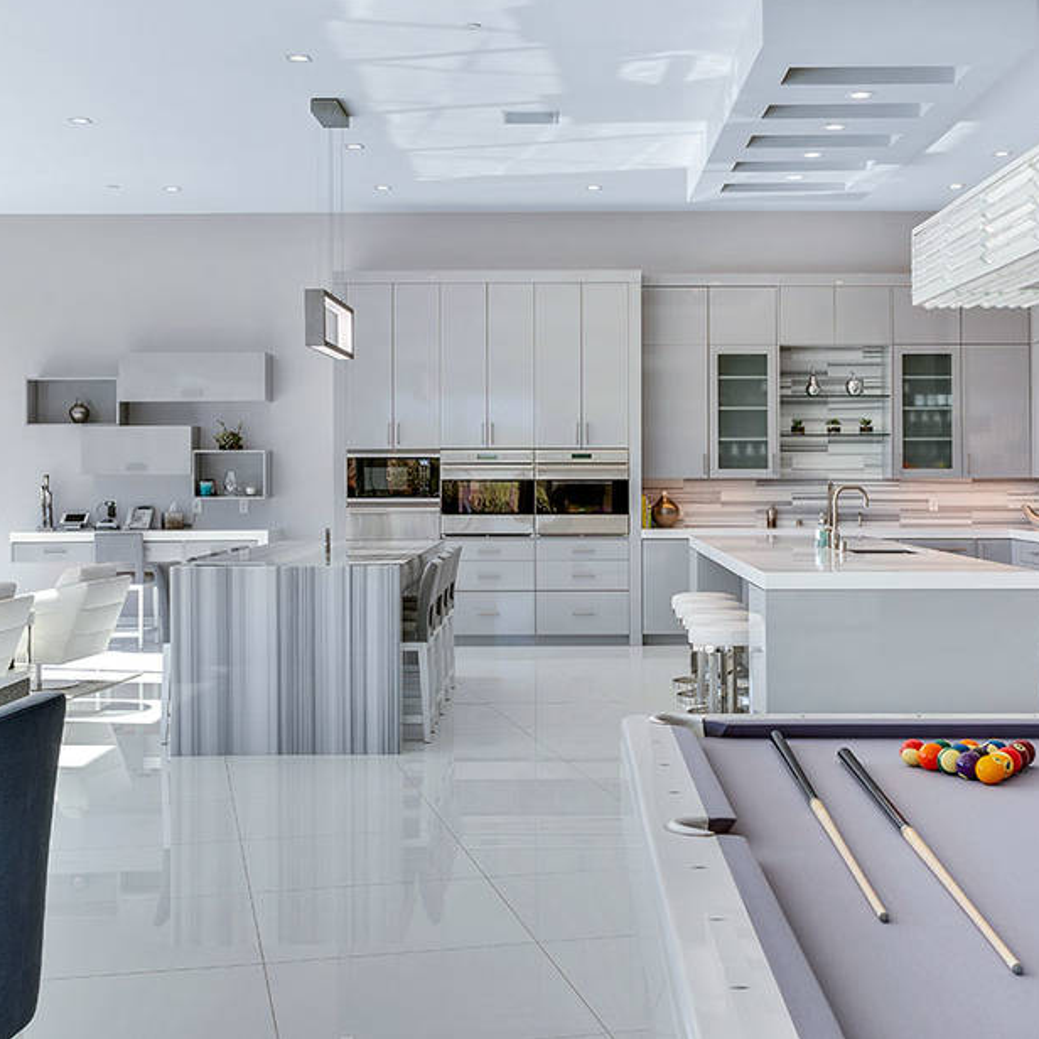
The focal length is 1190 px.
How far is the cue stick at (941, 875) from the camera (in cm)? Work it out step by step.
Endpoints: (839, 749), (1022, 974)
Actual span ≈ 43.7 cm
Apparent span = √((1022 - 839)² + (974 - 749)²) = 290 px
Depth = focal length · actual span / apparent span = 1190 · 43.7 / 290 = 179.3 cm
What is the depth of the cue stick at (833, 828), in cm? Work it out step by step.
Endpoints: (772, 732), (885, 923)
Actual span ≈ 36.5 cm
Apparent span = √((885 - 772)² + (923 - 732)²) = 222 px
Depth = focal length · actual span / apparent span = 1190 · 36.5 / 222 = 195.7 cm
